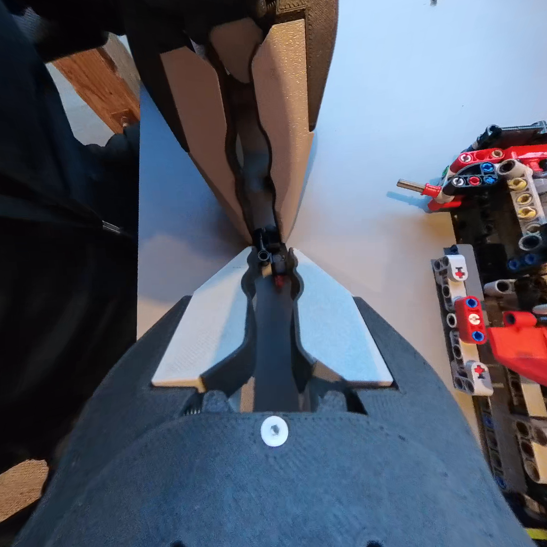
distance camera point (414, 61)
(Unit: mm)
Point (414, 61) sits about 185 millimetres away.
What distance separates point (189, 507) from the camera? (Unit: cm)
Point (189, 507) sits about 4.0 centimetres away.
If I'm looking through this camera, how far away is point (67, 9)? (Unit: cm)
Its depth is about 22.6 centimetres.
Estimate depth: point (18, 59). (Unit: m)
It's about 0.166 metres away.
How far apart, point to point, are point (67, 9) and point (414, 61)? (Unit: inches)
I get 13.0 inches.
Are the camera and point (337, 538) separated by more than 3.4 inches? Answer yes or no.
No
